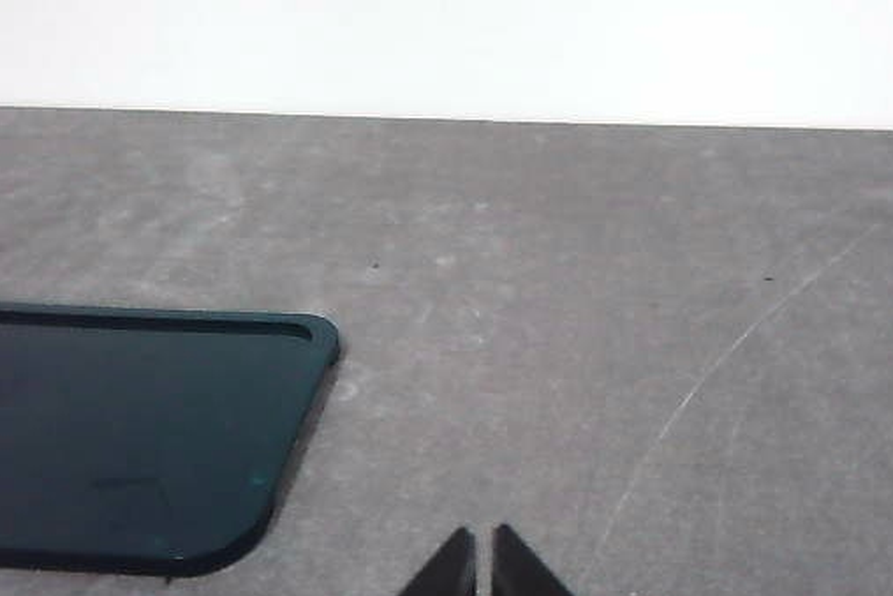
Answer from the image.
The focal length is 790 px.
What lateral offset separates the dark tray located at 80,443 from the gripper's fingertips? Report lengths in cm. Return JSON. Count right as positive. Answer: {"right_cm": -16.1}
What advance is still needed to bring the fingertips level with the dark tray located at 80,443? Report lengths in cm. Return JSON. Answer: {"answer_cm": 18.3}
